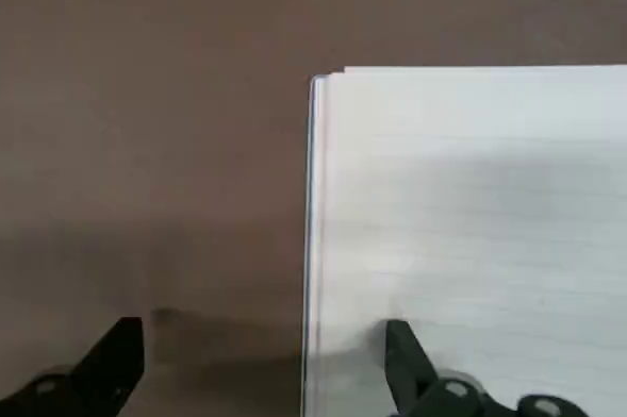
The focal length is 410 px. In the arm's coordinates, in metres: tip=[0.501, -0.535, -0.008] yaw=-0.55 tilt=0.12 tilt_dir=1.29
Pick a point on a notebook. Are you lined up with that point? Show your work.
Notebook: pixel (467, 187)
Going straight down, the gripper lands at: (266, 324)
Error right in the picture ≈ 0.069 m
Error up in the picture ≈ 0.052 m
Picture right, in the arm's axes = (cos(yaw), sin(yaw)) = (cos(-0.55), sin(-0.55)) = (0.853, -0.523)
Picture up, in the arm's axes = (-sin(yaw), cos(yaw)) = (0.523, 0.853)
Move = error right · picture right + error up · picture up = 0.069 · (0.853, -0.523) + 0.052 · (0.523, 0.853) = (0.086, 0.008) m
Target = tip + move = (0.501, -0.535) + (0.086, 0.008) = (0.587, -0.527) m
Distance to move = √(0.086² + 0.008²) = 0.086 m
Lined up (within 0.02 m)? 0.086 ≥ 0.02, so no
